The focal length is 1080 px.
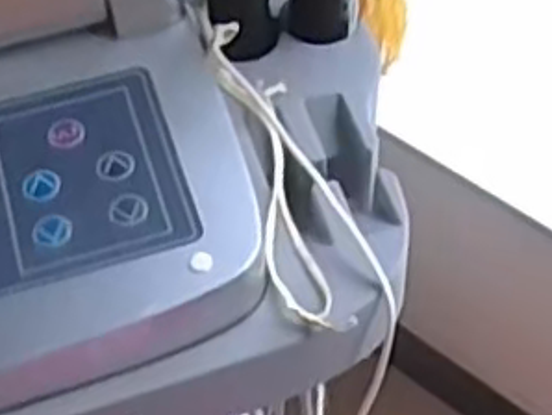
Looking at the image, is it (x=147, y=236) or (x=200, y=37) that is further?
(x=200, y=37)

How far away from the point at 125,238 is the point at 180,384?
0.202ft

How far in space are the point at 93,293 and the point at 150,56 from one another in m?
0.12

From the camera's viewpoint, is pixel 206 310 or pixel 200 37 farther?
pixel 200 37

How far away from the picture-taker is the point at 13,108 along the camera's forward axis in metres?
0.46

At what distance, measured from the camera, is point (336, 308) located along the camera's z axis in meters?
0.43

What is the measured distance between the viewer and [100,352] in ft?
1.33

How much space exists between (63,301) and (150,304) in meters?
0.03

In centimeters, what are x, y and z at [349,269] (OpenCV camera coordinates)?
(3.0, 2.5, 43.7)

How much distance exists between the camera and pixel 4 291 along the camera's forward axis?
40.8 cm

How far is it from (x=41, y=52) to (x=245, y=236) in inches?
5.46

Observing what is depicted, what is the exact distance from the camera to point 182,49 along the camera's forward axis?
1.559 feet

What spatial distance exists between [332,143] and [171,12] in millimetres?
94

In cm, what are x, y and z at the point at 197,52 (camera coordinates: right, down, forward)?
(-3.4, -6.8, 47.2)

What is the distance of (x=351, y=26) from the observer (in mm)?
518

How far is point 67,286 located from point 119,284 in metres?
0.02

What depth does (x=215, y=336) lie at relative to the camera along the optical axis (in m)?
0.42

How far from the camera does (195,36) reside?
1.572 ft

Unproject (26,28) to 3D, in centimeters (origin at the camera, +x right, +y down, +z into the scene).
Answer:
(-10.8, -7.8, 46.9)

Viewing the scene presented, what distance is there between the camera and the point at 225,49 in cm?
48.5

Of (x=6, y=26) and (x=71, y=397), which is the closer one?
(x=71, y=397)
